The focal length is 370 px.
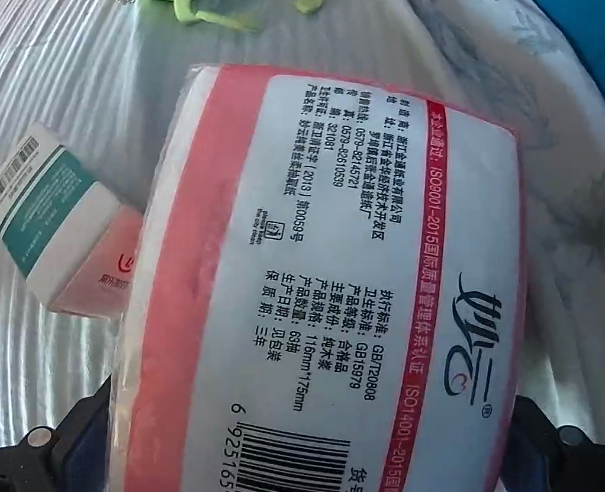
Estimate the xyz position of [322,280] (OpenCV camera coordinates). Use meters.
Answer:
(0.003, 0.006, 0.058)

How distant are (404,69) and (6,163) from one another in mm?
155

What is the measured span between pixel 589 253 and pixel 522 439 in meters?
0.09

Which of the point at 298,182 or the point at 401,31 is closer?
the point at 298,182

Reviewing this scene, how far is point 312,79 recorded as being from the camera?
6.9 cm

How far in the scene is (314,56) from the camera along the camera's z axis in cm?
13.9

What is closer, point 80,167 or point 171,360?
point 171,360

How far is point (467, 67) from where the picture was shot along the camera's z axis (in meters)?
0.13

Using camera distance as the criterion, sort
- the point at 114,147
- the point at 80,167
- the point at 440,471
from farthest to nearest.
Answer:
the point at 114,147
the point at 80,167
the point at 440,471

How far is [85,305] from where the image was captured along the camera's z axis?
0.09m

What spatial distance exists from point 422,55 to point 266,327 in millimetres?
130

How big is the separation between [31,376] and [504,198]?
0.542 ft

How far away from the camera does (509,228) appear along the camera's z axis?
2.43 inches

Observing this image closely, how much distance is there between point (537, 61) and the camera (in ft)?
0.41

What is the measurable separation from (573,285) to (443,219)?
0.284 ft

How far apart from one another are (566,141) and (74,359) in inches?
8.41

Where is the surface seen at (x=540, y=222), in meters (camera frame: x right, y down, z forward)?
(0.086, -0.009, 0.111)

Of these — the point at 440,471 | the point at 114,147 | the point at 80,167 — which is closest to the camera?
the point at 440,471

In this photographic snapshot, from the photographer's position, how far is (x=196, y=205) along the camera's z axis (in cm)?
6.2

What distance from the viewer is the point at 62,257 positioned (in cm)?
8.1

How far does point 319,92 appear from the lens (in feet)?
0.22

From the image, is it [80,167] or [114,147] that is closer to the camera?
[80,167]

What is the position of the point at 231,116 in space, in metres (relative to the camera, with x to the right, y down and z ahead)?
(-0.014, -0.025, 0.067)
